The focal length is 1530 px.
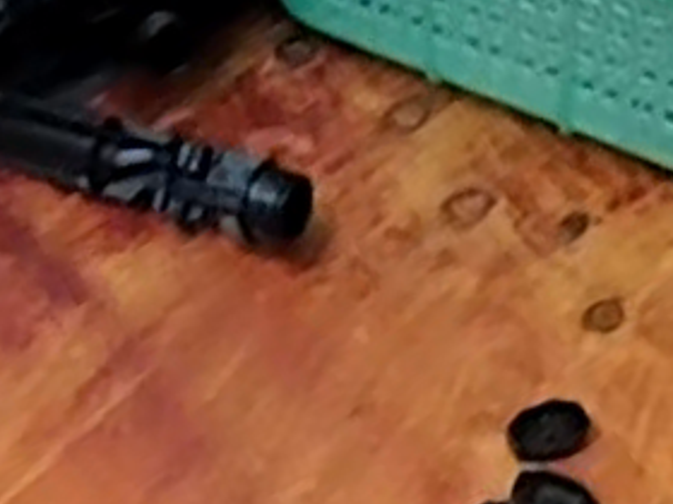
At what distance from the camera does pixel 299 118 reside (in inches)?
19.57

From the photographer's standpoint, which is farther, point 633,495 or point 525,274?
point 525,274

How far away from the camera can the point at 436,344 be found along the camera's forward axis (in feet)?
1.43

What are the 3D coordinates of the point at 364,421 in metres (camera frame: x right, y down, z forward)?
(0.008, 0.047, 0.422)

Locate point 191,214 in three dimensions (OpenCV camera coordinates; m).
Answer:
(-0.044, -0.011, 0.462)

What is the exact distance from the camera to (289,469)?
0.41 m

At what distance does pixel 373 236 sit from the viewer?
0.46 m

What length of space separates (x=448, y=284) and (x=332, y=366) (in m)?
0.04

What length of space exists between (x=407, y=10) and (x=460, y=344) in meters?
0.10

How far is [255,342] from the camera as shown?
0.44m

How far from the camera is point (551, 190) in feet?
1.56

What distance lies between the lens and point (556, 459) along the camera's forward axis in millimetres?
411

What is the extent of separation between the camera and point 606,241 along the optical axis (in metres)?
0.46

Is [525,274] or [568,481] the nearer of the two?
[568,481]

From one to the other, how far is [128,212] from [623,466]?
0.17 metres

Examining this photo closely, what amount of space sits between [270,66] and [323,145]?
40 mm

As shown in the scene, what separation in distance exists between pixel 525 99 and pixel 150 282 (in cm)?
12.6

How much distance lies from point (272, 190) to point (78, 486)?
10.1 cm

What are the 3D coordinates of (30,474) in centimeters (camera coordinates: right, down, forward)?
(-8.4, 6.1, 41.4)

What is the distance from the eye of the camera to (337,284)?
17.82 inches
